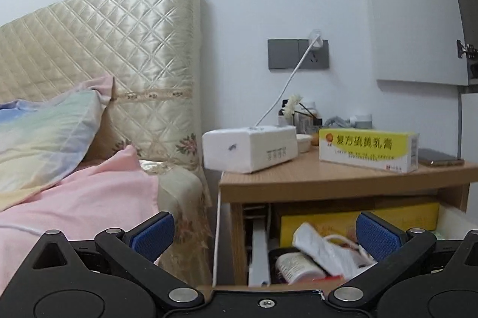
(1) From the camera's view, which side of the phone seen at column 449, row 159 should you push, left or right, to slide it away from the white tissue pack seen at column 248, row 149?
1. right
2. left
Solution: 2.
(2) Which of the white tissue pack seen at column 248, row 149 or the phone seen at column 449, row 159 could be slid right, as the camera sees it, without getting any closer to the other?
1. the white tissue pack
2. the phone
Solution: 2.
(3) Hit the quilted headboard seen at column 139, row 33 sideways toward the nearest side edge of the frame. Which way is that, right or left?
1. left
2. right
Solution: 1.
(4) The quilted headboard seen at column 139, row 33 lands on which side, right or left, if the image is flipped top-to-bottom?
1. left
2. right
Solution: 1.
